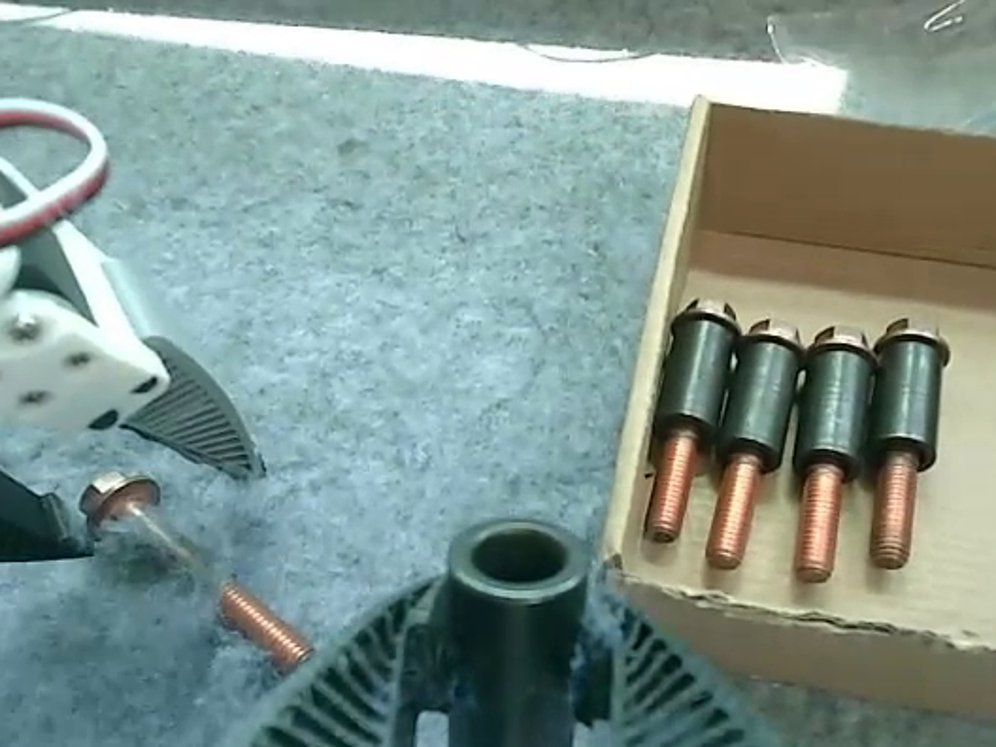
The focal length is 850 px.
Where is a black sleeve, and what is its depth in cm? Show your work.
Position in the image: (510, 640)
Edges: (453, 652), (575, 664)
Apparent size = √((575 − 453)² + (664 − 652)²) = 123 px
Real size ≈ 1.7 cm
Distance from the camera = focal length × real size / apparent size = 850 × 1.7 / 123 = 11.7 cm
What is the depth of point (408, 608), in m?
0.116
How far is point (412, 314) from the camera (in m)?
0.270
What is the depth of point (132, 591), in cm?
22.0
